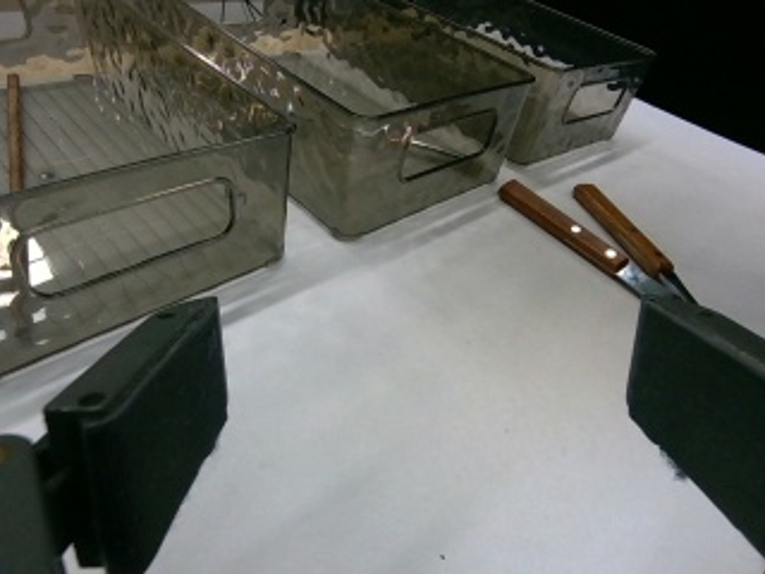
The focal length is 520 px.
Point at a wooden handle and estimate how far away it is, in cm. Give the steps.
Location: (519, 197)
Edges: (502, 185), (619, 267)
Size in the image = sqrt((619 - 502)^2 + (267 - 185)^2) = 143 px
Actual size ≈ 9.6 cm
Distance from the camera = focal length * actual size / size in the image = 520 * 9.6 / 143 = 34.9 cm
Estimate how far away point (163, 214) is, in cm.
21.6
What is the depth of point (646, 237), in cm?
33.4
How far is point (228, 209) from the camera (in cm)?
23.9
